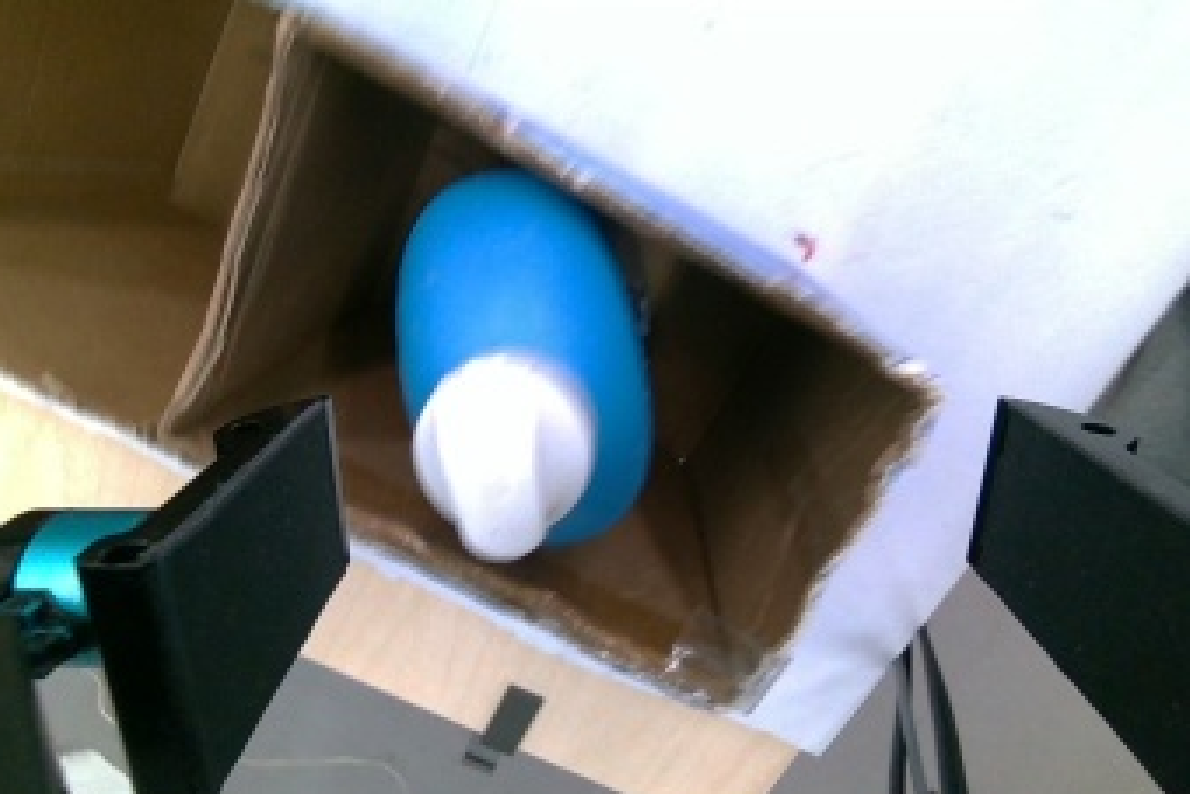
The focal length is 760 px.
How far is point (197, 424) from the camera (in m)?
0.179
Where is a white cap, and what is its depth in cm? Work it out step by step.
Position in the image: (505, 459)
Edges: (445, 515), (561, 380)
Size in the image = √((561 - 445)² + (515 - 380)²) = 178 px
Real size ≈ 3.2 cm
Depth = focal length × real size / size in the image = 760 × 3.2 / 178 = 13.7 cm
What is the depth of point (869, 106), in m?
0.290
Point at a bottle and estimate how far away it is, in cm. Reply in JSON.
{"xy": [526, 334], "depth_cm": 14.8}
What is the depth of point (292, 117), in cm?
15.5
